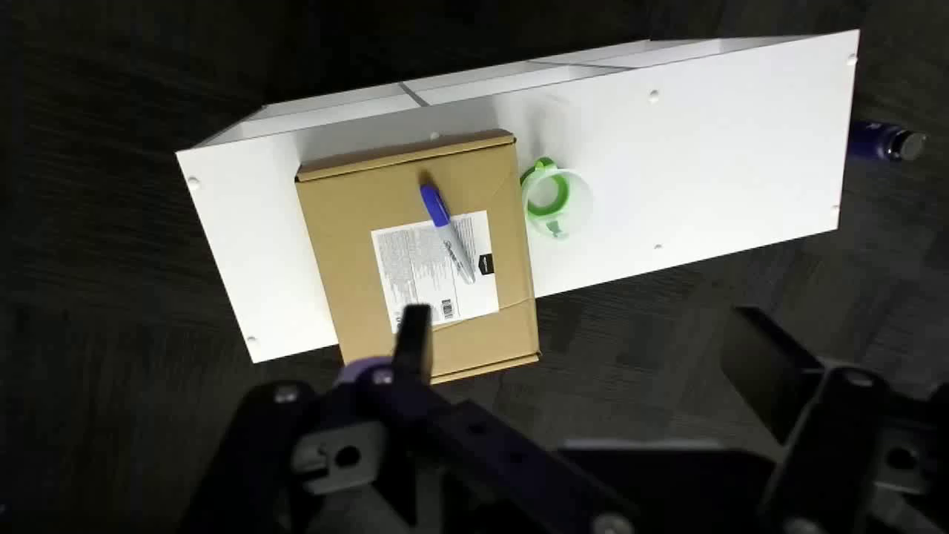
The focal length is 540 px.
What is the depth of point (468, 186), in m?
0.636
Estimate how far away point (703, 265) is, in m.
1.553
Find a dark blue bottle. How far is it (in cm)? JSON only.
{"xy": [884, 142], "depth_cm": 127.7}
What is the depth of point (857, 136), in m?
1.349
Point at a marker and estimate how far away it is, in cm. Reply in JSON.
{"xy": [440, 216], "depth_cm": 62.5}
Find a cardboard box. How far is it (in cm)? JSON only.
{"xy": [357, 188], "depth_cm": 61.1}
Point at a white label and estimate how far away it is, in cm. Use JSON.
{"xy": [423, 280], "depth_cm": 67.0}
